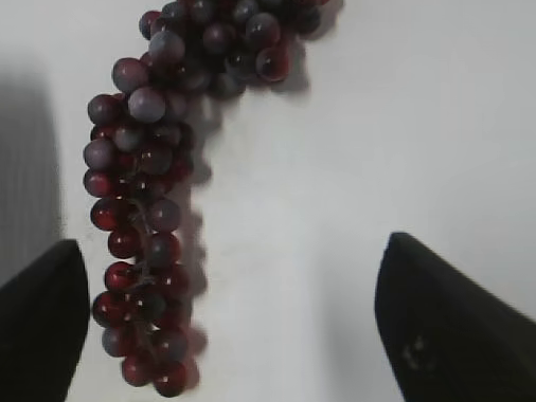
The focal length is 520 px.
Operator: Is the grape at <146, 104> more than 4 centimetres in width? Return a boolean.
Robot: False
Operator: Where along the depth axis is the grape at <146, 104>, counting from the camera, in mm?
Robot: Roughly 243 millimetres.
